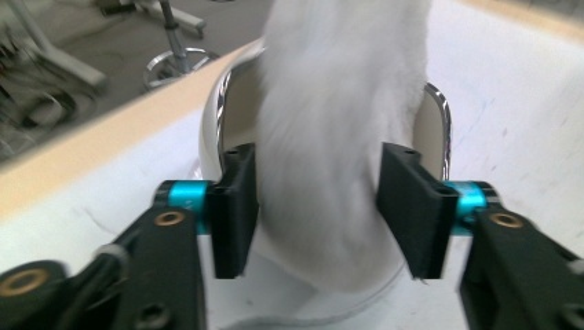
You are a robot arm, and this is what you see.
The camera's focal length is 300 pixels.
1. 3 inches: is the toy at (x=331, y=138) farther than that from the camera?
yes
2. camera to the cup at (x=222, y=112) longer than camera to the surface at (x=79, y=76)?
no
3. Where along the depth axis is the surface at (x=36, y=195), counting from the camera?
The camera is 9.0 inches from the surface at (x=36, y=195).
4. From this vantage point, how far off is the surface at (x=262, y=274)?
It's 7.1 inches away.
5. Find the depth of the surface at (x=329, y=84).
Roughly 4.3 inches.
